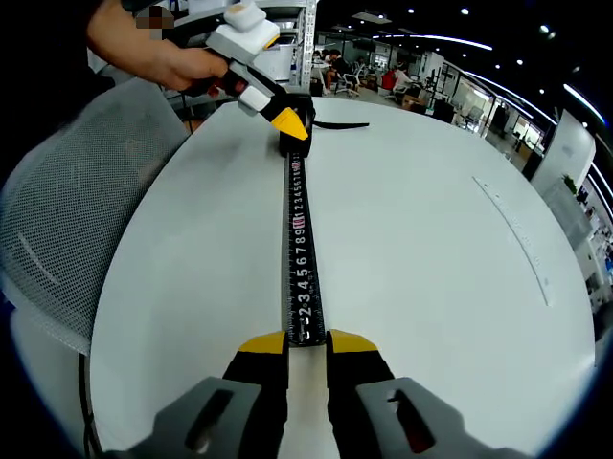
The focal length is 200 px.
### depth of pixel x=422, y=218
~211 mm

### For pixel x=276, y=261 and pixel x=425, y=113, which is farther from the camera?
Pixel x=425, y=113

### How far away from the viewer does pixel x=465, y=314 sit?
~137 mm

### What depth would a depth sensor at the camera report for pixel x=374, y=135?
~355 mm

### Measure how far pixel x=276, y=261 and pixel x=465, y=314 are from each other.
~183 mm

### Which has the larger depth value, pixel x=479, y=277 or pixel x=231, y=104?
Pixel x=231, y=104

